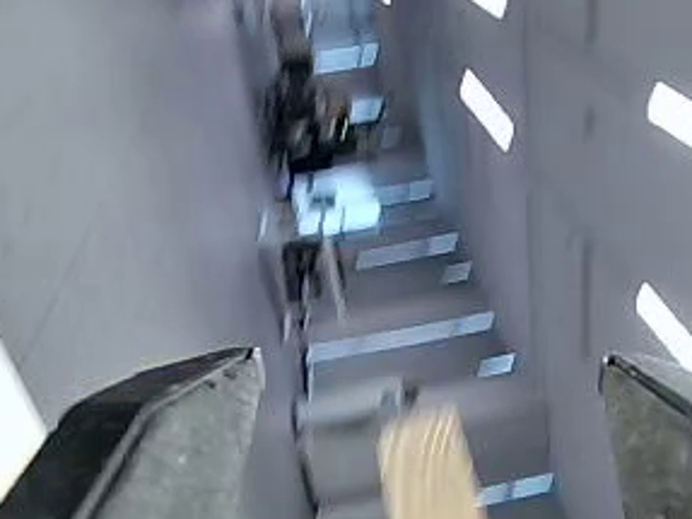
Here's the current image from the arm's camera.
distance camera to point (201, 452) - 8 centimetres.
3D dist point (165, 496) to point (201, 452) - 1 centimetre.
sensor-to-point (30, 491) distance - 7 centimetres.
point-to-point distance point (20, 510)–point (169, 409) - 2 centimetres.
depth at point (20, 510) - 6 centimetres.
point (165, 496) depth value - 8 centimetres.
